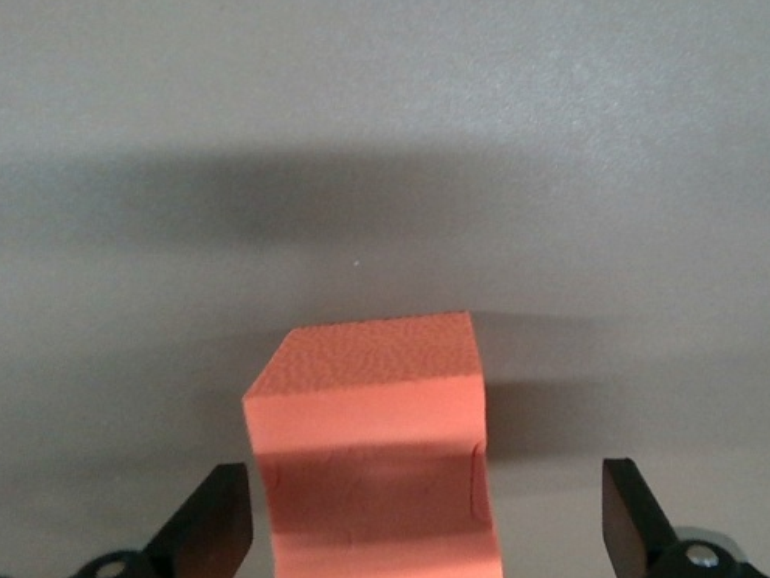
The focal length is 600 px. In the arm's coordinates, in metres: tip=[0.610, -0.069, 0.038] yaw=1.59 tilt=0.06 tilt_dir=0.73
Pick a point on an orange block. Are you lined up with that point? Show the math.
Orange block: at (374, 483)
Going straight down, the gripper lands at: (428, 479)
Offset right in the image: about -0.012 m
Offset up in the image: about 0.010 m
Image right, in the arm's axes = (cos(yaw), sin(yaw)) = (cos(1.59), sin(1.59)) = (-0.019, 1.000)
Image up, in the arm's axes = (-sin(yaw), cos(yaw)) = (-1.000, -0.019)
Move = offset right * image right + offset up * image up = -0.012 * (-0.019, 1.000) + 0.010 * (-1.000, -0.019) = (-0.010, -0.012) m
Goal = tip + move = (0.610, -0.069) + (-0.010, -0.012) = (0.600, -0.081) m
Length of the move = sqrt((-0.010)^2 + (-0.012)^2) = 0.016 m
Lined up (within 0.02 m)? 0.016 < 0.02, so yes
